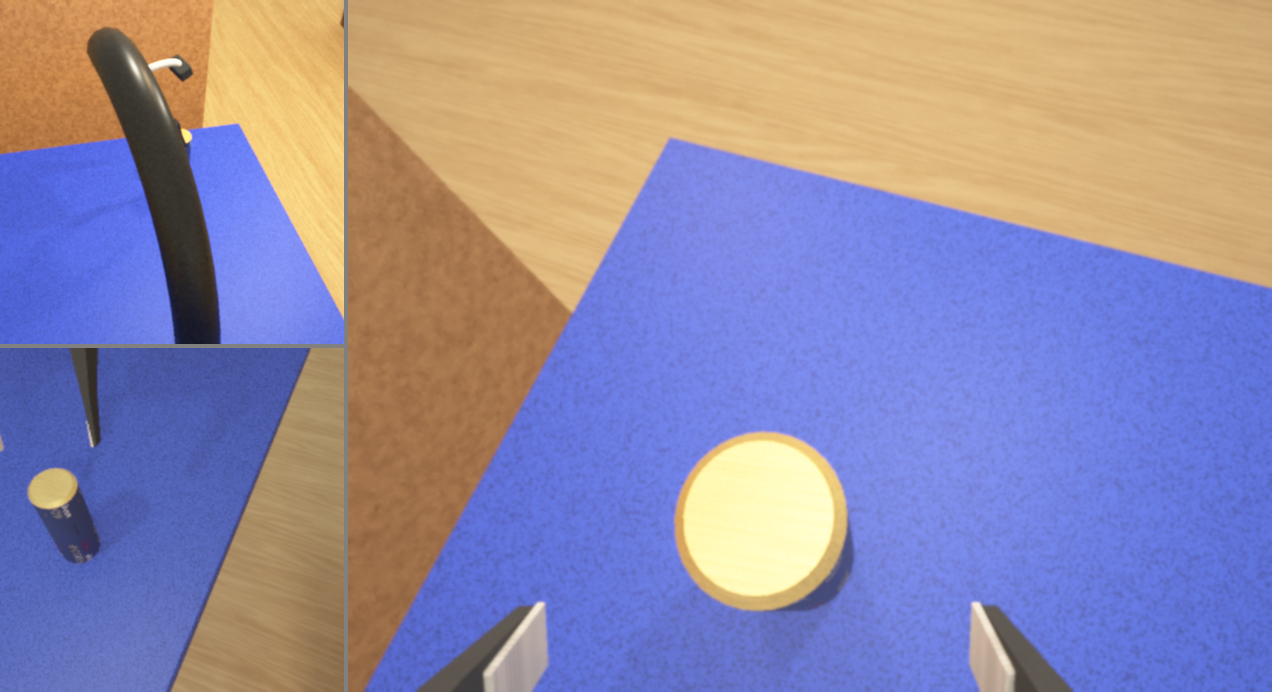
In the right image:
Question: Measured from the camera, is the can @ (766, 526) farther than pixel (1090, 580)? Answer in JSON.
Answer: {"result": false}

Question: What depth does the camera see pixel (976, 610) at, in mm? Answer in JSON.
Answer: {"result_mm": 151}

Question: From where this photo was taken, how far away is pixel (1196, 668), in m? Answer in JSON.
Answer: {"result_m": 0.279}

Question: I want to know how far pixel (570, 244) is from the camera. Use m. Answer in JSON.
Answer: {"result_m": 1.324}

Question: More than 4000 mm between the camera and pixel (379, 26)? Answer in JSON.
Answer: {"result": false}

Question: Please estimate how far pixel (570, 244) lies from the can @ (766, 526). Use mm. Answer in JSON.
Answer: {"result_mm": 1266}

